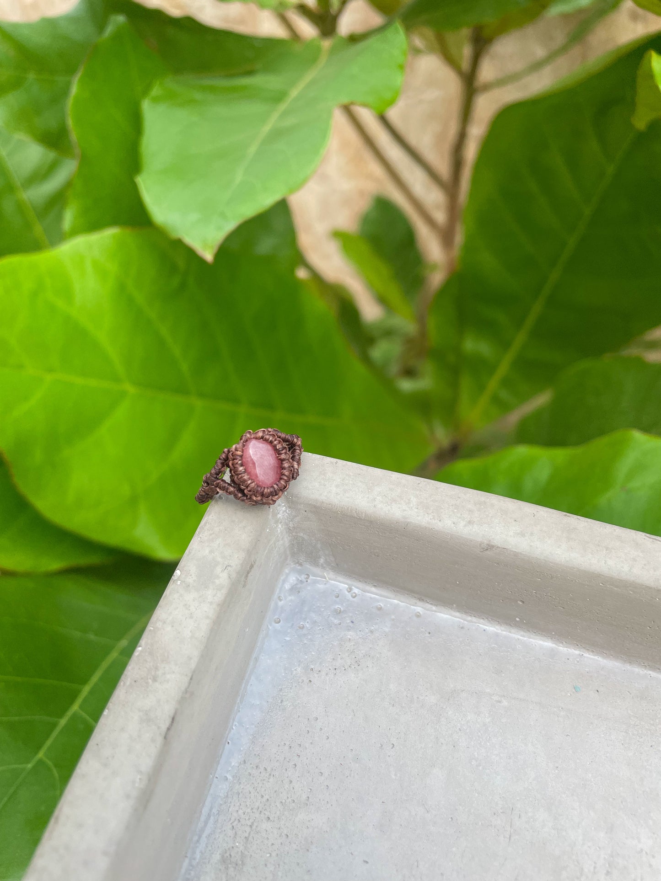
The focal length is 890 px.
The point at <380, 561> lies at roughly 191 mm from the camera.
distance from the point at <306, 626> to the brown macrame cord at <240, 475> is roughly 37 mm
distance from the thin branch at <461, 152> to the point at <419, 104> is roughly 152 mm
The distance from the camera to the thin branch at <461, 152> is 379 mm.
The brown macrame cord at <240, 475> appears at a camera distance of 180 mm.
